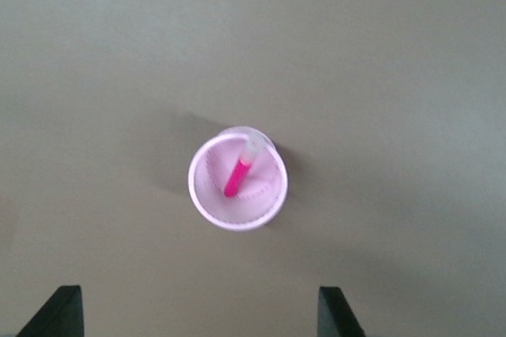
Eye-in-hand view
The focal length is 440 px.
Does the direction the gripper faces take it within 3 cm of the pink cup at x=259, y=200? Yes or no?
No.
